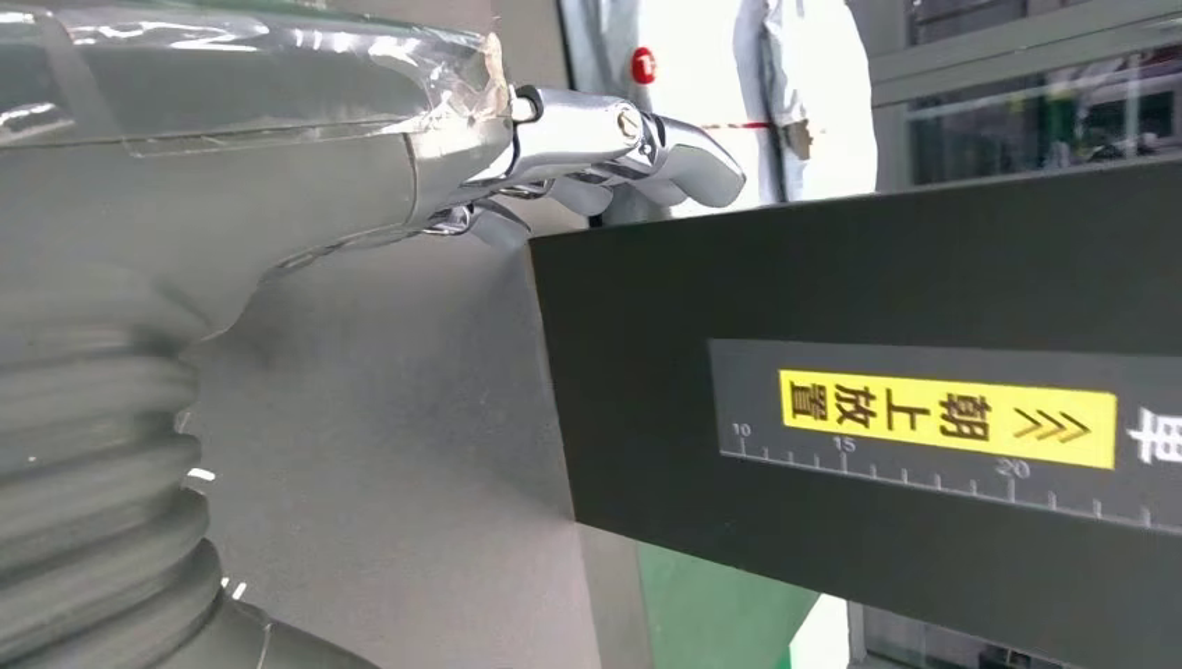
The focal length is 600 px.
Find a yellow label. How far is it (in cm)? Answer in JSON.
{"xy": [1015, 421], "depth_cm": 17.3}
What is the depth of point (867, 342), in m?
0.195
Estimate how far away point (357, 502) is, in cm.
21.6
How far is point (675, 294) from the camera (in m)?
0.239
